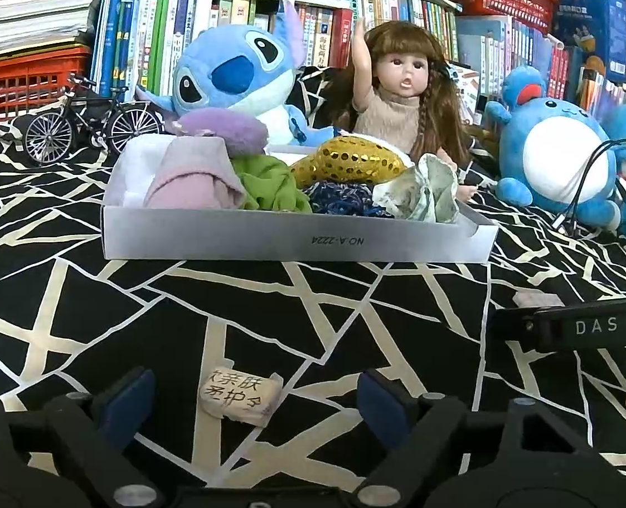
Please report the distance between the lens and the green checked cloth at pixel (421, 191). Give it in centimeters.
~31.6 centimeters.
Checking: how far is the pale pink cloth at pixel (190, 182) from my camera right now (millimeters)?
~244 millimeters.
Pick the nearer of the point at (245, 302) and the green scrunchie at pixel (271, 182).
The point at (245, 302).
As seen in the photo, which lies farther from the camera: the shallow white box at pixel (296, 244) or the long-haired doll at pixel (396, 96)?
The long-haired doll.
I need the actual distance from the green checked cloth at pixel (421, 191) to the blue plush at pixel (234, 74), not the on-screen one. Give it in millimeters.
~237 millimeters.
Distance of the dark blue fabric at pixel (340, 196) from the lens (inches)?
~13.0 inches.
